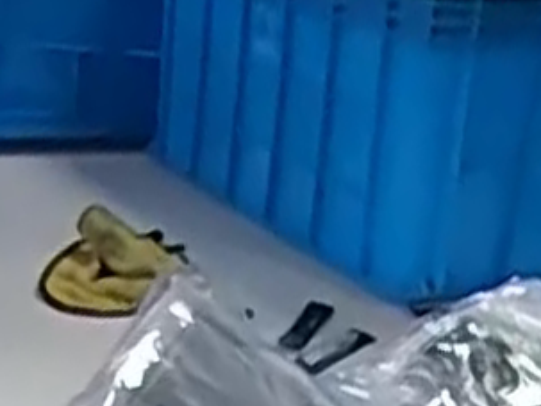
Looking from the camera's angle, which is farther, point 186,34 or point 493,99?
point 186,34

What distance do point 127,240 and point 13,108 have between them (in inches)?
20.92

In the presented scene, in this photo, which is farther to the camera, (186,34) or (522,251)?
(186,34)

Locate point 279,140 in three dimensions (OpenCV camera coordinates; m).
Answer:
(0.010, -0.071, 1.519)

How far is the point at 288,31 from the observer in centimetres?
150.8

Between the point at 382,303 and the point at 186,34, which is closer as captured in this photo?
the point at 382,303

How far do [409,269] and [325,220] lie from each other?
0.359ft

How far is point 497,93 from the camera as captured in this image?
4.465 ft

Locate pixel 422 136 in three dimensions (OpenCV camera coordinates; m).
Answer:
(0.152, -0.067, 1.367)

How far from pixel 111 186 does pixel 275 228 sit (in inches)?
11.97

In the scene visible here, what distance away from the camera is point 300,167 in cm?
149.1

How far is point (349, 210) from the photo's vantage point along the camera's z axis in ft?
4.676

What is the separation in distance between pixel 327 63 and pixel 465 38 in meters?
0.188

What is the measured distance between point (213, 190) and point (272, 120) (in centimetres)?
13.7

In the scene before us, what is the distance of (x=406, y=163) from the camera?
4.543 feet

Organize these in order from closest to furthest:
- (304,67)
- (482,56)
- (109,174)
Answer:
1. (482,56)
2. (304,67)
3. (109,174)

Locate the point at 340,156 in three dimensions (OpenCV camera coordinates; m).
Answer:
(0.074, -0.050, 1.437)

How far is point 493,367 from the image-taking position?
998mm

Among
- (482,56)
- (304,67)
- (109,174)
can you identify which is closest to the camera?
(482,56)

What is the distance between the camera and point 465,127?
1.361 meters

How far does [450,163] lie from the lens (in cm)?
136.5

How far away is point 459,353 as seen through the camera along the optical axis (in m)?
1.016

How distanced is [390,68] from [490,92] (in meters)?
0.102
